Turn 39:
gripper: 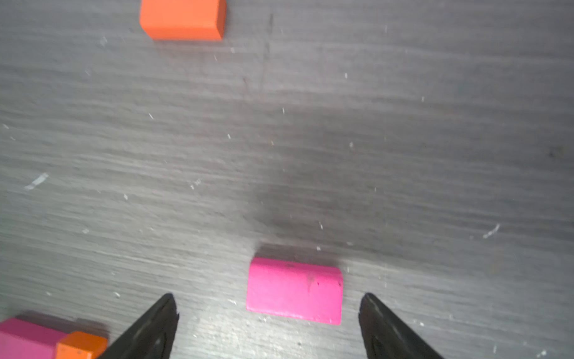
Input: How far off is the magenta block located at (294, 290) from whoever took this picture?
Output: From the lens, the magenta block located at (294, 290) is about 131 mm away.
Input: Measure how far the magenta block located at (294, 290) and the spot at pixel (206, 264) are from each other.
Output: A straight line from the magenta block located at (294, 290) to the spot at pixel (206, 264) would be 66 mm long.
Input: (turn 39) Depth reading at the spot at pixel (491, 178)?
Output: The distance from the camera to the spot at pixel (491, 178) comes out to 145 mm.
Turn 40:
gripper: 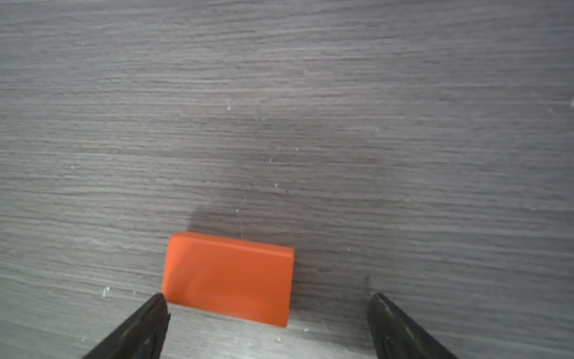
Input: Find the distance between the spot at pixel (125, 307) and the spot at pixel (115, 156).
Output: The distance of the spot at pixel (125, 307) from the spot at pixel (115, 156) is about 79 mm.
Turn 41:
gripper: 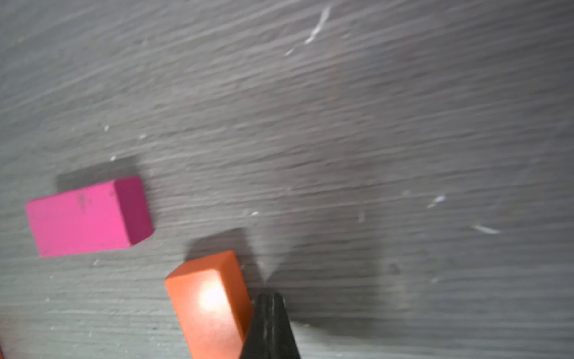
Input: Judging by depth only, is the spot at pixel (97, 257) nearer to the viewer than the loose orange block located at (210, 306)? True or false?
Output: false
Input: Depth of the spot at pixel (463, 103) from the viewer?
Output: The spot at pixel (463, 103) has a depth from the camera of 74 mm.
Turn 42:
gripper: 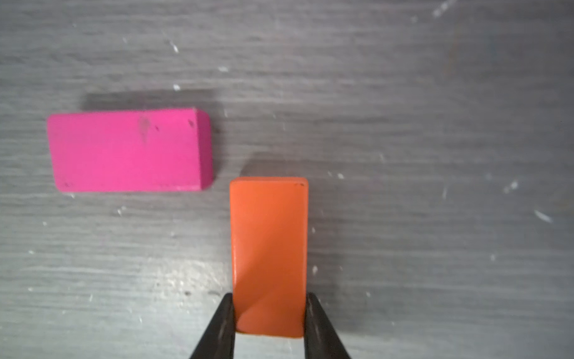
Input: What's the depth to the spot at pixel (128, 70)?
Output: The camera depth at the spot at pixel (128, 70) is 86 mm.
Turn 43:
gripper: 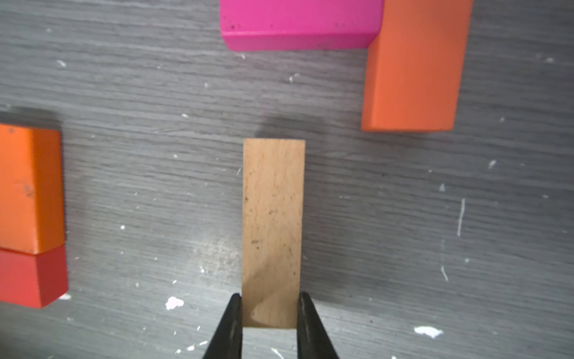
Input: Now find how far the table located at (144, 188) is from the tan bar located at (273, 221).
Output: The distance of the tan bar located at (273, 221) from the table located at (144, 188) is about 74 mm.
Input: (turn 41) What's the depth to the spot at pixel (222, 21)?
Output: The spot at pixel (222, 21) appears at a camera distance of 83 mm.
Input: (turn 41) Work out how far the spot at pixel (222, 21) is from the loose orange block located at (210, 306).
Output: The estimated distance from the loose orange block located at (210, 306) to the spot at pixel (222, 21) is 107 mm.
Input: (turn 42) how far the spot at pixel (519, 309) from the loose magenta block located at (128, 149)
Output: The real-world distance between the spot at pixel (519, 309) and the loose magenta block located at (128, 149) is approximately 174 mm.
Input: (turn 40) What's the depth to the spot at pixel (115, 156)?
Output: The distance between the lens and the spot at pixel (115, 156) is 117 mm.
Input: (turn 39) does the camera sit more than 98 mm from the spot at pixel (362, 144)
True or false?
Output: true
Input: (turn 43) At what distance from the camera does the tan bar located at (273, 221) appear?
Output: From the lens, the tan bar located at (273, 221) is about 83 mm away.
